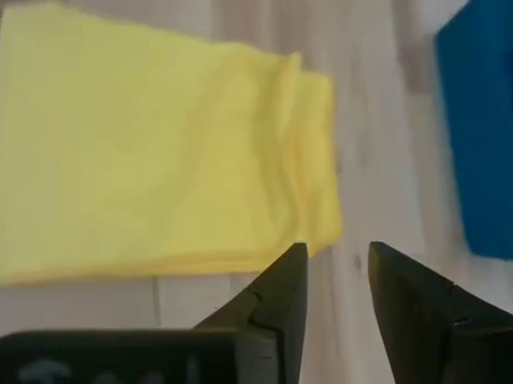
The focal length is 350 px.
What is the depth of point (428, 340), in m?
0.066
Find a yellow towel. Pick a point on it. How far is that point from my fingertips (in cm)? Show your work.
Where the fingertips would meet: pixel (335, 253), depth ≈ 10.9 cm
Yellow towel: pixel (160, 159), depth ≈ 21.7 cm
Ahead = object depth − fingertip depth = 21.7 − 10.9 = 10.8 cm
Right of the fingertips ≈ -9.9 cm
Down from the fingertips ≈ -4.0 cm
Total distance = √(ahead² + right² + down²) = √(10.8² + (-9.9)² + (-4.0)²) = 15.2 cm
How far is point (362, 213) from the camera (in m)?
0.279
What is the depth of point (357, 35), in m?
0.309
